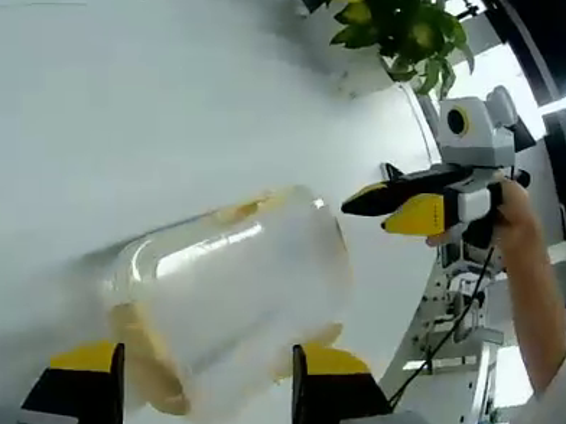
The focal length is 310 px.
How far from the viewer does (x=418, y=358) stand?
2.67 m

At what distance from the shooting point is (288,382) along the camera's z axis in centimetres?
27.2

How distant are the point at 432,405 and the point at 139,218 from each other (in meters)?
2.76

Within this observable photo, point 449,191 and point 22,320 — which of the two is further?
point 449,191

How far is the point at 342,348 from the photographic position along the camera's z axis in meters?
0.36

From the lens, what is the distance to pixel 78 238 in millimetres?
163

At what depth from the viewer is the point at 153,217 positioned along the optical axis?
210mm

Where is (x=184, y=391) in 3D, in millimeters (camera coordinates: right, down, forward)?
(-41, 84, 119)

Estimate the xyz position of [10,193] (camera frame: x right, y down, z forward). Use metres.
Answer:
(-0.164, -0.011, 0.132)

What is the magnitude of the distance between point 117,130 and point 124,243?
0.09m

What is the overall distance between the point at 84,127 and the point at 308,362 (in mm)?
207

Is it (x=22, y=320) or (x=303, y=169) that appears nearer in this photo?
(x=22, y=320)

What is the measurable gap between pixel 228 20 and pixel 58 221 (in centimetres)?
35.4

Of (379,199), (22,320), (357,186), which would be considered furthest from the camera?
(357,186)

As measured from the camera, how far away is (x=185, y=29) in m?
0.29

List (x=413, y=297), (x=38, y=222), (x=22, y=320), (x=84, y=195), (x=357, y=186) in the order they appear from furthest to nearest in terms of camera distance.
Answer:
(x=413, y=297) > (x=357, y=186) > (x=84, y=195) > (x=38, y=222) > (x=22, y=320)

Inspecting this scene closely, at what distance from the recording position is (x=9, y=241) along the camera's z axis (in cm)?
12.6

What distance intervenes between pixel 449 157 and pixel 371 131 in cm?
39.1

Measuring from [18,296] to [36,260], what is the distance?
0.087 ft

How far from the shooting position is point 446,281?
332.8 cm

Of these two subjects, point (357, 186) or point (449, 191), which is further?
point (357, 186)

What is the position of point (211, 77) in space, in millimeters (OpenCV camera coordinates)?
(-72, -146, 300)

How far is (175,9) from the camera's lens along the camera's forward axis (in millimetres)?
289
